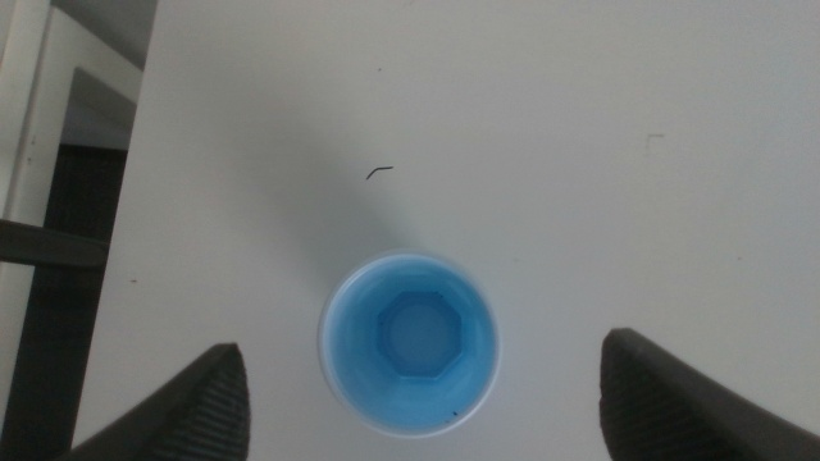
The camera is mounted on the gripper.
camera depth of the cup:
0.31 meters
